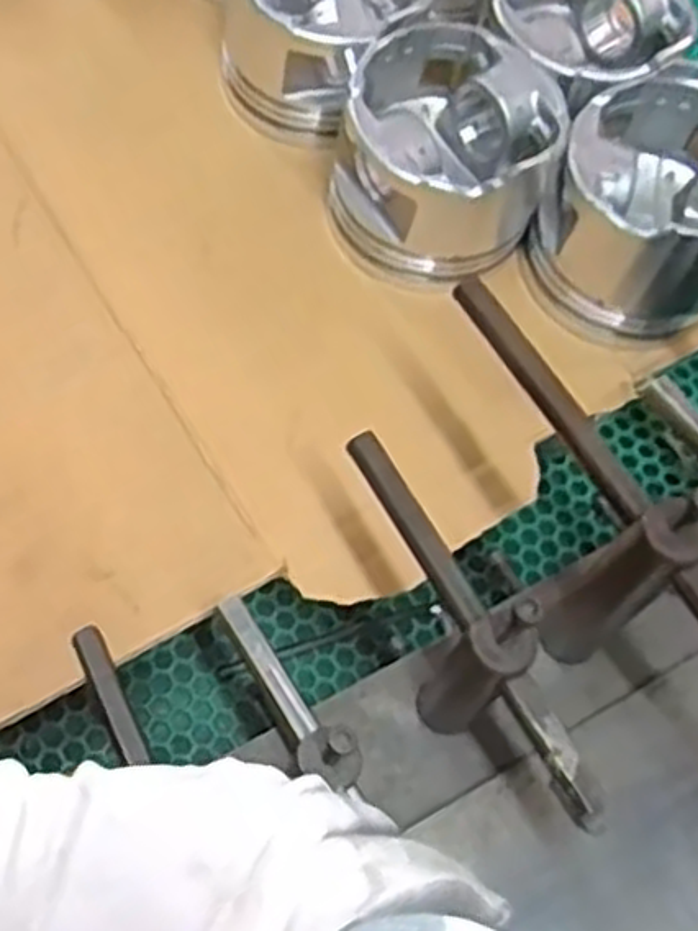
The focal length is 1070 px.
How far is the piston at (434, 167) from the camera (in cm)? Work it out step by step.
Opposite edges: (447, 20), (447, 282)
Actual size ≈ 12.9 cm
Apparent size = 282 − 20 = 262 px
Distance from the camera = focal length × actual size ÷ apparent size = 1070 × 12.9 ÷ 262 = 52.7 cm
